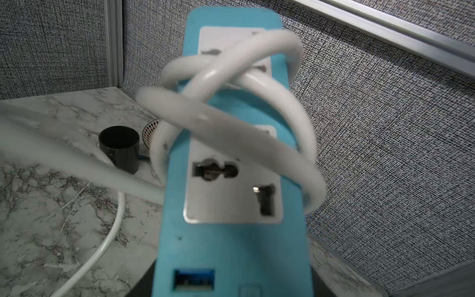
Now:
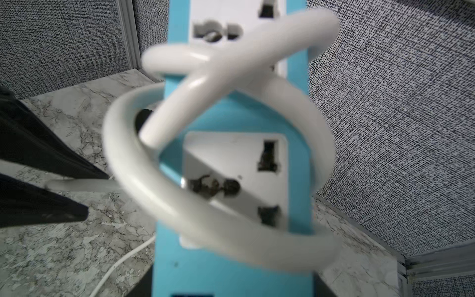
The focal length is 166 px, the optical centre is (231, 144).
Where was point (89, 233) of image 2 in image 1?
[23, 280]
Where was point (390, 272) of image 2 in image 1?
out of view
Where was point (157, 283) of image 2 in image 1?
moved
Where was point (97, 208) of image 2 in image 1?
[42, 244]
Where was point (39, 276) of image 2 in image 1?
out of view
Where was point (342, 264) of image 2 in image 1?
out of view
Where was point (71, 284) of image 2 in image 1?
out of view
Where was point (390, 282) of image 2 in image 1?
out of view
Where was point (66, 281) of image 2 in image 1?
out of view
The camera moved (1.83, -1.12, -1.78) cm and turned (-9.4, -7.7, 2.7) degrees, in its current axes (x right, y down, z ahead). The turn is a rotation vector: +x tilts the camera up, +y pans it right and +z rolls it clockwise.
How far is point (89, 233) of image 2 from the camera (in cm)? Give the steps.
In image 1: (23, 280)
Lens distortion: small, but non-square pixels can throw off triangulation
Depth by eye ≈ 34.3 cm
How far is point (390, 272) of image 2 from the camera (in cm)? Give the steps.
In image 1: out of view, so can't triangulate
Depth by eye ≈ 43.1 cm
